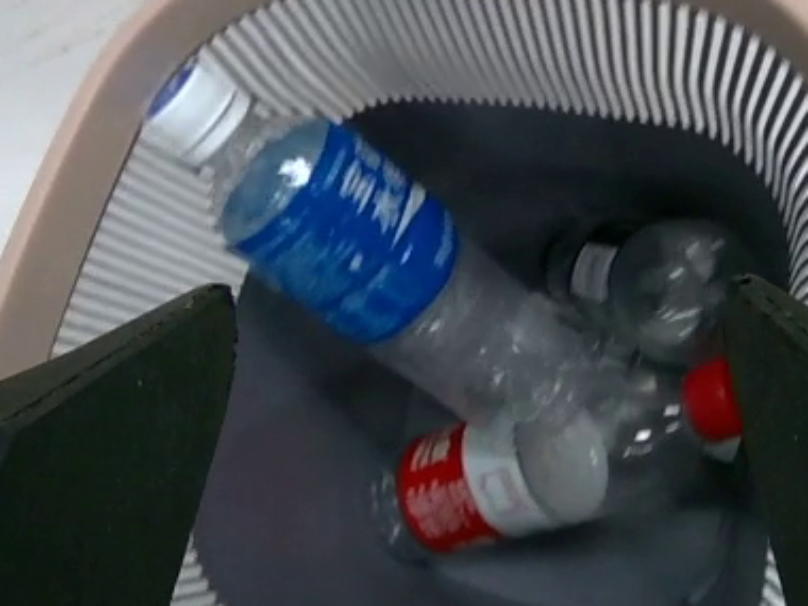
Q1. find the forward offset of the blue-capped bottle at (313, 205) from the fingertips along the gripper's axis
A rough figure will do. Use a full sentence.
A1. Ignoring sideways offset, the blue-capped bottle at (313, 205) is ahead of the fingertips along the tool axis by 10 centimetres.

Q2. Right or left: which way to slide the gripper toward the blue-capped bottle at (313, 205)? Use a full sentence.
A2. To line up with the blue-capped bottle at (313, 205), the gripper must shift left.

